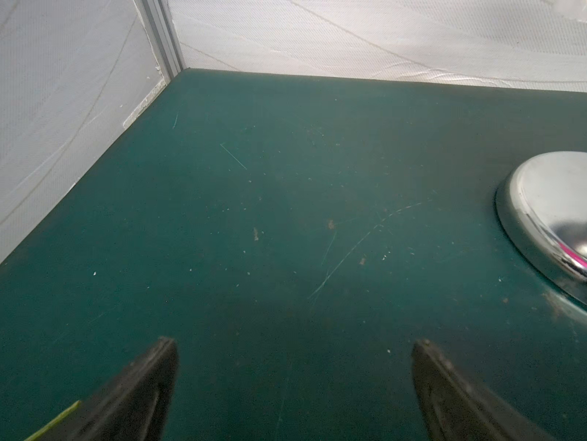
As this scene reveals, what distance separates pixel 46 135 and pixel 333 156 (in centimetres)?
29.6

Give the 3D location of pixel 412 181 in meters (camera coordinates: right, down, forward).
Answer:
(0.110, -0.034, 0.226)

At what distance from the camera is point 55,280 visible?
0.586ft

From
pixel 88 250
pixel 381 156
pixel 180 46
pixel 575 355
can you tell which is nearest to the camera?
pixel 575 355

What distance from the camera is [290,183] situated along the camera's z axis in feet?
0.75

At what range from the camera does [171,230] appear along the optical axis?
20.1cm

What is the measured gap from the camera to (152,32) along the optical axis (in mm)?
356

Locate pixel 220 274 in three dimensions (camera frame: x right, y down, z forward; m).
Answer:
(-0.052, 0.036, 0.177)

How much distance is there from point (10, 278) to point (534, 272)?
0.38m

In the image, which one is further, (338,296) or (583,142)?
(583,142)

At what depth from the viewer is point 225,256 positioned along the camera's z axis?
185 millimetres

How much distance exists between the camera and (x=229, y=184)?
229 millimetres

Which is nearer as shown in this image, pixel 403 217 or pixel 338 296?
pixel 338 296

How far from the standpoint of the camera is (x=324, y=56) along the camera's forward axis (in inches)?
13.96

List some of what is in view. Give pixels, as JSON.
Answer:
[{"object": "chrome glass rack", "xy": [574, 228]}]

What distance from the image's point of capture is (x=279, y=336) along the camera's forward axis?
0.15 metres

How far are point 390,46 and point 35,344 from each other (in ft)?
1.47

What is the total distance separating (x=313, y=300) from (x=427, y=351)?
0.09m
